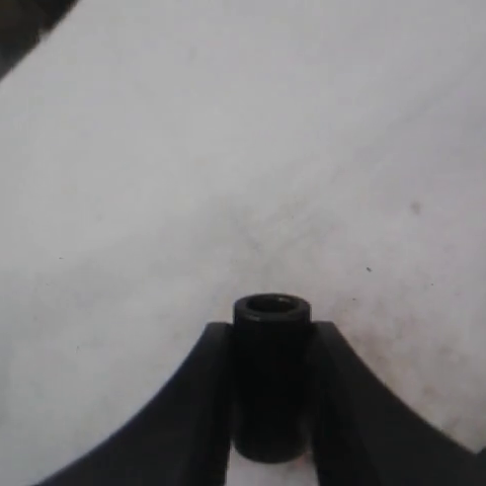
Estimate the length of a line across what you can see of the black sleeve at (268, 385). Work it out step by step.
Real span ≈ 3.5 cm
Endpoints: (263, 461), (275, 294)
Span in the image = √((275 − 263)² + (461 − 294)²) = 167 px
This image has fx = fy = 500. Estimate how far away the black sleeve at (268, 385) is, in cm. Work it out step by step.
Distance = focal length × real span / span in the image = 500 × 3.5 / 167 = 10.5 cm
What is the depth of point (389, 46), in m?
0.450
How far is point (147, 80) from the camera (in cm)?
55.5
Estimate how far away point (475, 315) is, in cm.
33.3
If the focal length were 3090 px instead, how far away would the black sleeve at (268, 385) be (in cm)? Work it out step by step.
Distance = focal length × real span / span in the image = 3090 × 3.5 / 167 = 64.8 cm
